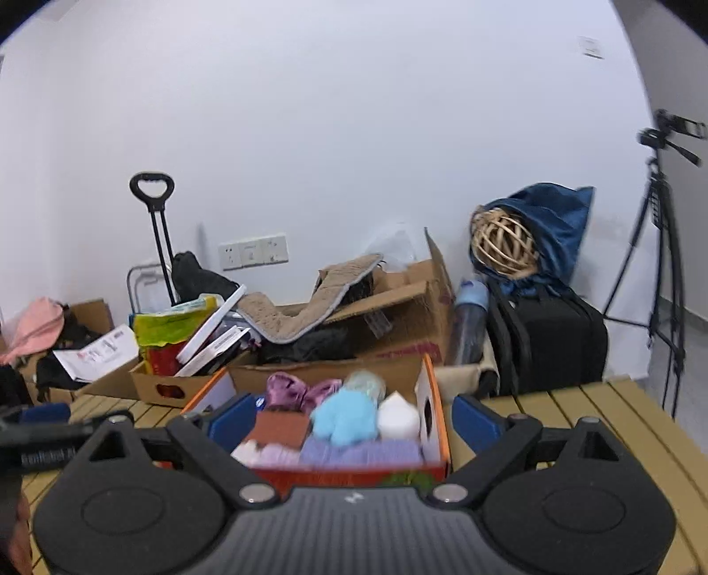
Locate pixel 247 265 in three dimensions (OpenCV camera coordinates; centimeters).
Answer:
(-36.0, -18.3, 104.4)

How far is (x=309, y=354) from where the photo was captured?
531 mm

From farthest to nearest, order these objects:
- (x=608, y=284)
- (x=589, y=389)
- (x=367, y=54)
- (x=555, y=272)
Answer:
(x=608, y=284) → (x=367, y=54) → (x=555, y=272) → (x=589, y=389)

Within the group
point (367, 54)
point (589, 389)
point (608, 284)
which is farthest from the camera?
point (608, 284)

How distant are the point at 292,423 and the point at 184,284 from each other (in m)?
0.649

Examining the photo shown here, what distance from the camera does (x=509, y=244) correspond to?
744 mm

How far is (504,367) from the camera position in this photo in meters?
0.441

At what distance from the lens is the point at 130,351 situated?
0.856 meters

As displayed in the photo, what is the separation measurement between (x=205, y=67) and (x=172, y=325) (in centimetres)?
98.7

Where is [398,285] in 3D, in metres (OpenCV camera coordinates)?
(0.111, -0.091, 0.857)

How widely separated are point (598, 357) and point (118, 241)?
1655mm

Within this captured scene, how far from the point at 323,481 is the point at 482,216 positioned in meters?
0.756

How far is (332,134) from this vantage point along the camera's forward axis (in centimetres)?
87.5

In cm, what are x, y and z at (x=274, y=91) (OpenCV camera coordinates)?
(-25.9, -73.1, 84.6)

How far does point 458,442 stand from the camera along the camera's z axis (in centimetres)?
37.2

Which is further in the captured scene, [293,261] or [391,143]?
[293,261]

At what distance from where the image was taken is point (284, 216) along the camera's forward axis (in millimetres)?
978

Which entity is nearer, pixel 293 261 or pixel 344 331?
pixel 344 331

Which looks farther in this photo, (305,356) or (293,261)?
(293,261)

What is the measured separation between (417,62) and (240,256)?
855mm

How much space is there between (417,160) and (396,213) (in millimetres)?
173

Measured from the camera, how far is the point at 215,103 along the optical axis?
0.875 m

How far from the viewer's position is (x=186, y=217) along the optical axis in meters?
1.023
